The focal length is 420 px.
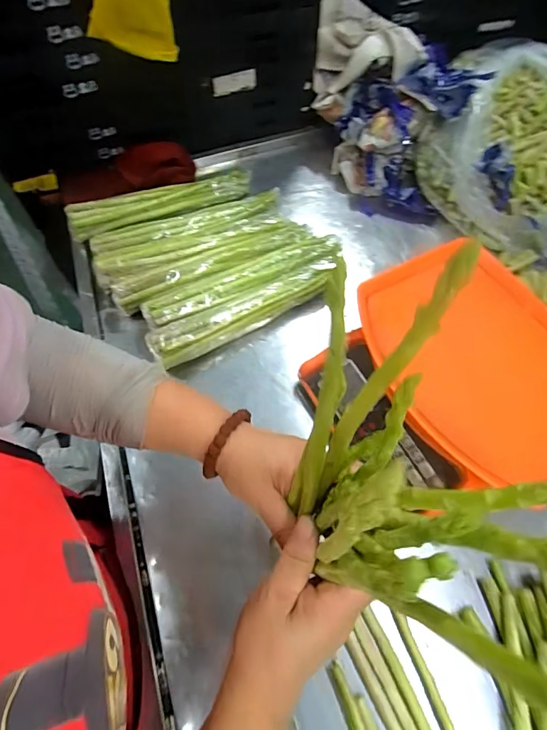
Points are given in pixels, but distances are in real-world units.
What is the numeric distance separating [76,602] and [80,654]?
2.2cm

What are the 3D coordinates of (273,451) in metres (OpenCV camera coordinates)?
(-0.002, 0.065, 0.351)

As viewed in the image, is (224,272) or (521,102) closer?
(224,272)

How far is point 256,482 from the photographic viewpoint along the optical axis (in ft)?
1.14

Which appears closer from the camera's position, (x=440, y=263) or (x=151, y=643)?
(x=151, y=643)

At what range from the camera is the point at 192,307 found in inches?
23.82

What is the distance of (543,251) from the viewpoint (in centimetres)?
69.4

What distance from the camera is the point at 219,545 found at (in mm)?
523

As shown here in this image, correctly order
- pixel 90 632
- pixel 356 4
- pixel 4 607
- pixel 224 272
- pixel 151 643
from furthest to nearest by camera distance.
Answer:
pixel 356 4 > pixel 224 272 > pixel 151 643 > pixel 90 632 > pixel 4 607

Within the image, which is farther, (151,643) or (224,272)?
(224,272)

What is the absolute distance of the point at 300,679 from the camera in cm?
28.2

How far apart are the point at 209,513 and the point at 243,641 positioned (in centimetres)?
23.9

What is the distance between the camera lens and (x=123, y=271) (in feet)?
2.05

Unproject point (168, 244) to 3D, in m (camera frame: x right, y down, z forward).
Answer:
(-0.173, -0.200, 0.657)

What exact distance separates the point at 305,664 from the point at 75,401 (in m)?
0.25

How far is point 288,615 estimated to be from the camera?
29.6 centimetres

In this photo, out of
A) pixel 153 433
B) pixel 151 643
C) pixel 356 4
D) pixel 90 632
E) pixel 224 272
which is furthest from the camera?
pixel 356 4

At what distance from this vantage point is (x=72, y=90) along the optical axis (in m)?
0.61

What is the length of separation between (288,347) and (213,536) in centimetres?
27.0

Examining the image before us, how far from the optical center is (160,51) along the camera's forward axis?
23.31 inches

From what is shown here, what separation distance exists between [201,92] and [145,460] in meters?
0.62

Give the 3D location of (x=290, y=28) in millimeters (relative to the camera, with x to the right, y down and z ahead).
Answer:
(28, -565, 641)

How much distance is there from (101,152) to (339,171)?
17.61 inches
